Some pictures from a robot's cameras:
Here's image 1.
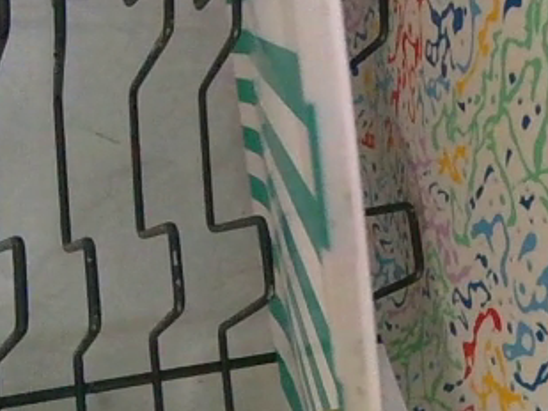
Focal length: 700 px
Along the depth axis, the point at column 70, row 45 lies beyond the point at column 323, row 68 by 0.23 m.
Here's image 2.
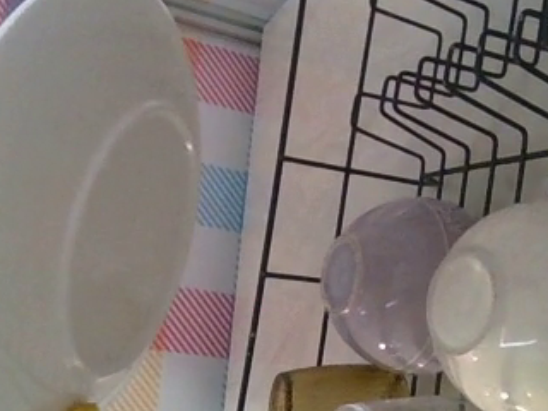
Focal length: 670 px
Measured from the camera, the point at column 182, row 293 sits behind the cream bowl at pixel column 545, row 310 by 0.61 m.
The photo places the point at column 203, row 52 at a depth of 0.98 m.
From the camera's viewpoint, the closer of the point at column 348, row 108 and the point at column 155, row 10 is the point at column 155, row 10.
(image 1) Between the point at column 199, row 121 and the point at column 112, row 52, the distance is 0.04 m.
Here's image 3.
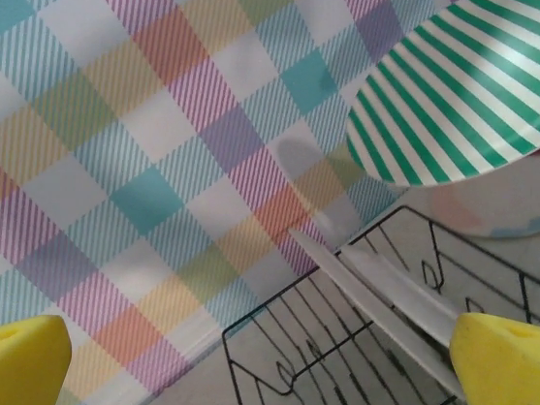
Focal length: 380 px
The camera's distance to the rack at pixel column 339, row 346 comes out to 0.57 m.
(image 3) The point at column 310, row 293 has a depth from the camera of 0.70 m.
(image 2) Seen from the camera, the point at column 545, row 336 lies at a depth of 0.28 m.
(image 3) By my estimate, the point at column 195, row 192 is 0.65 m from the camera.
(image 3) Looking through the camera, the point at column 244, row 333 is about 0.70 m away.
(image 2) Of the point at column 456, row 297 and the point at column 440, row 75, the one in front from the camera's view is the point at column 456, row 297.
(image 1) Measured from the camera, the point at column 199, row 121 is 0.29 m away.
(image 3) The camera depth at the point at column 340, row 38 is 0.68 m.
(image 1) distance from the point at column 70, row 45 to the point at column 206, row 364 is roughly 0.14 m
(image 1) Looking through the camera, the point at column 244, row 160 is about 0.30 m away.
